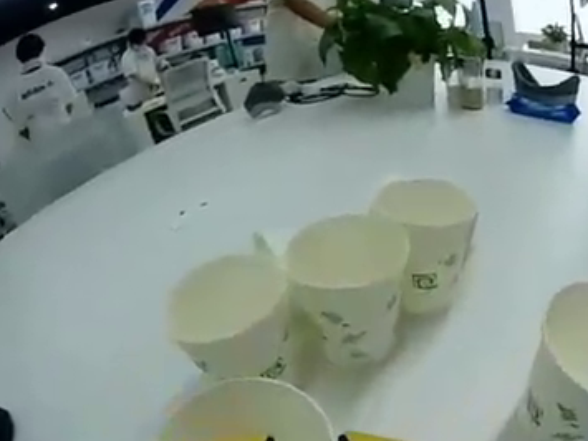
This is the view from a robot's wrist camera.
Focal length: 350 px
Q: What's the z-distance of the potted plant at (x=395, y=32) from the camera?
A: 628mm
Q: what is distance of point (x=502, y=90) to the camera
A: 723mm
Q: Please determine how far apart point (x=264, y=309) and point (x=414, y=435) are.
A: 118mm
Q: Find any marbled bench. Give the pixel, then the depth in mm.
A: marbled bench not found
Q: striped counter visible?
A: nope
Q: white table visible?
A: yep
